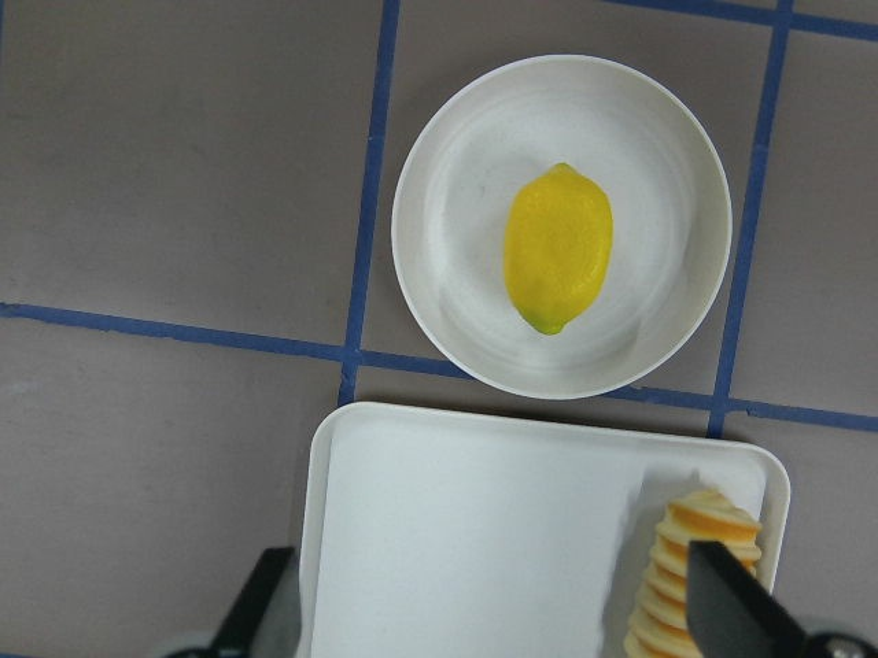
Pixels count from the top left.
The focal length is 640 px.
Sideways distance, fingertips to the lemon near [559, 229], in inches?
1.9 in right, roughly.
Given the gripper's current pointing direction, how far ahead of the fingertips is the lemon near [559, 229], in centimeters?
18.7 cm ahead.
